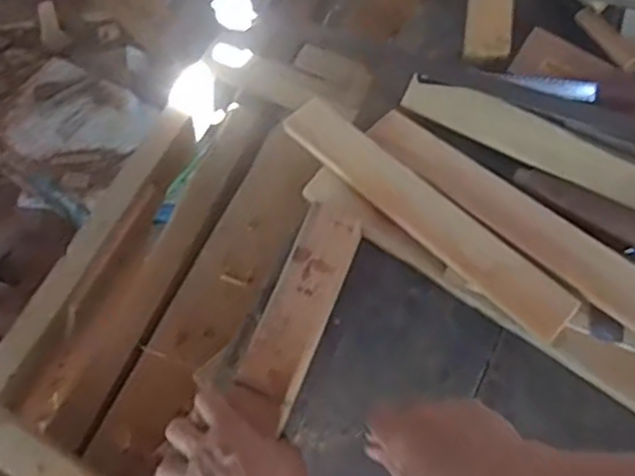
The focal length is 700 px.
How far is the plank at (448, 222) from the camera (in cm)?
64.0
